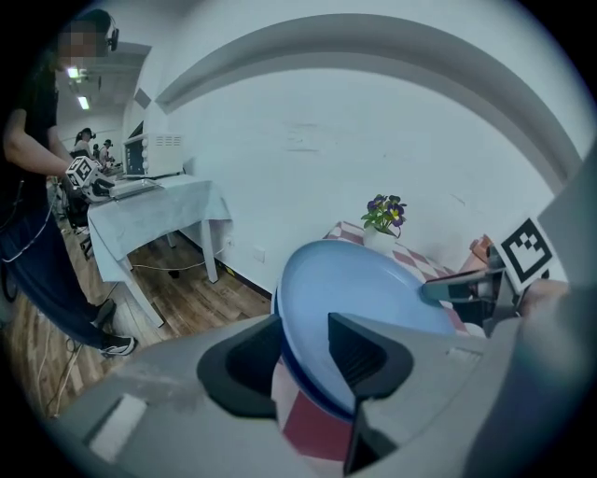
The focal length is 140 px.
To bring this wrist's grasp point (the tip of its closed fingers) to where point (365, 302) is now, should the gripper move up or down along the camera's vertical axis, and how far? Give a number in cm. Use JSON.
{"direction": "down", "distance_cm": 2.4}

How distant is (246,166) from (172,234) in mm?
1156

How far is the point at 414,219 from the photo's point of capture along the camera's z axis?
422 millimetres

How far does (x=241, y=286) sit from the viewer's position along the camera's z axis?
3.215 ft

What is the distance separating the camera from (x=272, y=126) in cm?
50.3

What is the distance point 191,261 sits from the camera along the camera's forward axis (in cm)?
103.8

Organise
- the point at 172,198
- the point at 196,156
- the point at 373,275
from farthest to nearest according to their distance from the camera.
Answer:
the point at 196,156, the point at 172,198, the point at 373,275

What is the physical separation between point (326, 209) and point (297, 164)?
8.64 inches

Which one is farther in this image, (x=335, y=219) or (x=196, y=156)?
(x=196, y=156)

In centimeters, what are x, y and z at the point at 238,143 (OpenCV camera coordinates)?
(-31.9, -50.4, 59.9)

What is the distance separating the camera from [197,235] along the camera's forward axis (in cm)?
108.8

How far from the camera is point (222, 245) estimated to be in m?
0.945

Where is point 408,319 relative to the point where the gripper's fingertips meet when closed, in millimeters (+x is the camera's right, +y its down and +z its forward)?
(141, 56, 43)

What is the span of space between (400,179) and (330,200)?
26.5cm

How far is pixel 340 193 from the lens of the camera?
506 mm

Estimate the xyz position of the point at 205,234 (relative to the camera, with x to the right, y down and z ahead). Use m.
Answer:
(-0.565, -0.041, 0.742)

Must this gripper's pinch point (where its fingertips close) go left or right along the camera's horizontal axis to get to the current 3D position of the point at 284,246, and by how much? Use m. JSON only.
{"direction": "left", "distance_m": 0.094}

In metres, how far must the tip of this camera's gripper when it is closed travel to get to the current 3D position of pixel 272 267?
0.721

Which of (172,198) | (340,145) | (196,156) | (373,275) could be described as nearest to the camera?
(373,275)

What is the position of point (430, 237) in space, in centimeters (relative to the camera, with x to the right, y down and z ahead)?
(48.2, -1.5, 41.3)

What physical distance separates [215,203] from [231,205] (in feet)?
0.326

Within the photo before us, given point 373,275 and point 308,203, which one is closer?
point 373,275

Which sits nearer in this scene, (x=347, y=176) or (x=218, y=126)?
(x=347, y=176)

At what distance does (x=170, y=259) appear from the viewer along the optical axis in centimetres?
99.4

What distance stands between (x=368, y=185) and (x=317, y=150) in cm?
23.2

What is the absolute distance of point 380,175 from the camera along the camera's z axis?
42.4 cm

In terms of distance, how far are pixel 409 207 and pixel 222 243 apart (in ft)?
3.563
